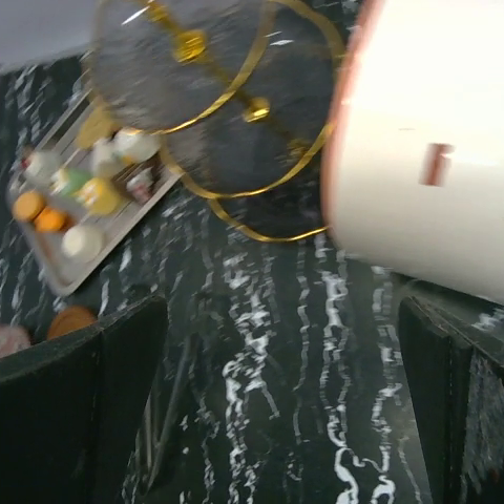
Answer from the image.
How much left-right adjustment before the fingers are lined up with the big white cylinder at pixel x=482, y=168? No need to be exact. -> That's 100 millimeters right.
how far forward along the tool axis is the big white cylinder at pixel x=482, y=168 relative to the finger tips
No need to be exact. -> Roughly 84 millimeters.
